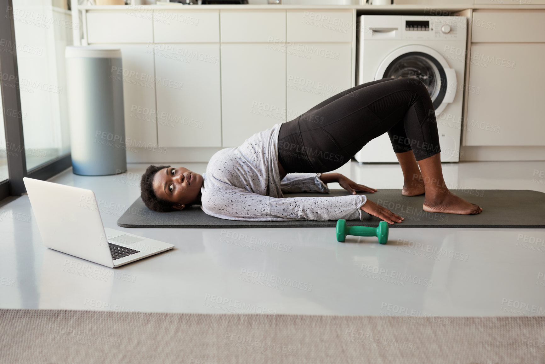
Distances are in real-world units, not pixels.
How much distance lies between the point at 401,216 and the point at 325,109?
0.58 metres

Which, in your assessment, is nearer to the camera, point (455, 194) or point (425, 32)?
point (455, 194)

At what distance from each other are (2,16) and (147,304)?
80.8 inches

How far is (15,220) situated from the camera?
231 centimetres

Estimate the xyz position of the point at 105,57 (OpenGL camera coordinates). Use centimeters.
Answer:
(-112, 83, -329)

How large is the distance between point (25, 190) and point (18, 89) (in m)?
0.58

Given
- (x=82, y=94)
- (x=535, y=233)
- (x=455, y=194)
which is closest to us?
(x=535, y=233)

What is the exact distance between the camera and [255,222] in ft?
7.10

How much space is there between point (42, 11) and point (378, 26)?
231 centimetres

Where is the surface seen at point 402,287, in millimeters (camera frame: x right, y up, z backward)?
(402, -325, -1524)

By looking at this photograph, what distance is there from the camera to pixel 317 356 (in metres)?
1.19

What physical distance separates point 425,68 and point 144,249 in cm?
271

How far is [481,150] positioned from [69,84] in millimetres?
3110

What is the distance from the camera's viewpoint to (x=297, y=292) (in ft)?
4.88

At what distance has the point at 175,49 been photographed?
145 inches

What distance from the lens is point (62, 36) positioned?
3621 millimetres

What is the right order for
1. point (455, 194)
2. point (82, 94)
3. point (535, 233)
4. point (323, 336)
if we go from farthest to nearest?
point (82, 94)
point (455, 194)
point (535, 233)
point (323, 336)

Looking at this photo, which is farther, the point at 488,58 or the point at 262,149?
the point at 488,58

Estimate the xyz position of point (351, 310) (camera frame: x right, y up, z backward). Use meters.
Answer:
(0.22, -0.36, -1.37)

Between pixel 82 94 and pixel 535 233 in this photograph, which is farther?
pixel 82 94

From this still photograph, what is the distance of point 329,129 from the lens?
2096mm

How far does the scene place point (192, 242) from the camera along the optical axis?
1.96 metres

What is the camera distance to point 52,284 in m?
1.56
